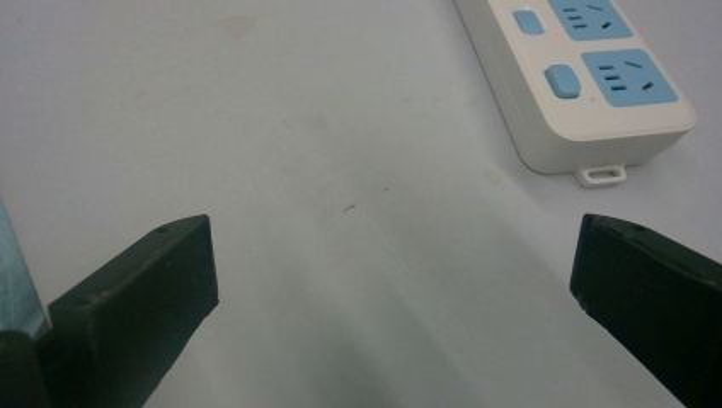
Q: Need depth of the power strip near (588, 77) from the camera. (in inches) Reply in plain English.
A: The distance between the lens and the power strip near (588, 77) is 6.7 in.
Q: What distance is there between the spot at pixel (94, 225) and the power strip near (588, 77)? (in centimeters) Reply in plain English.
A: The spot at pixel (94, 225) and the power strip near (588, 77) are 23.0 cm apart.
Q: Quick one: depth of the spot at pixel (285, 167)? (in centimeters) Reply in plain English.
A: The spot at pixel (285, 167) has a depth from the camera of 17.4 cm.
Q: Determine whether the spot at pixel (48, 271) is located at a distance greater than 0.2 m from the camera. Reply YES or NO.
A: NO
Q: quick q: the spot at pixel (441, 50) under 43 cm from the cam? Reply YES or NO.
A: YES
